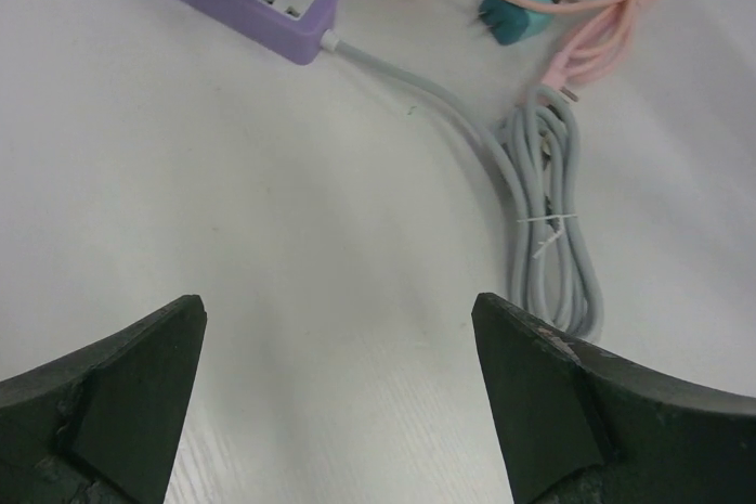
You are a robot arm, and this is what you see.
- Gripper needs to go left or right to reach the teal plug?
- Right
- How far are you from the purple power strip? Measure from the fingertips.
- 23.4 centimeters
- How far ahead of the fingertips is the teal plug, measured along the gripper's pointing direction?
- 28.1 centimeters
